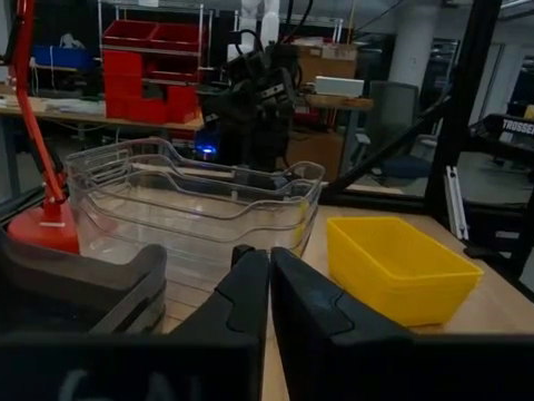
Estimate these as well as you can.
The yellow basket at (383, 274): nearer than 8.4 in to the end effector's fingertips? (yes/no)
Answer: no
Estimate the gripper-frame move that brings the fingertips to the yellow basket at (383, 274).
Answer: right by 5.4 in, down by 5.6 in, forward by 9.0 in
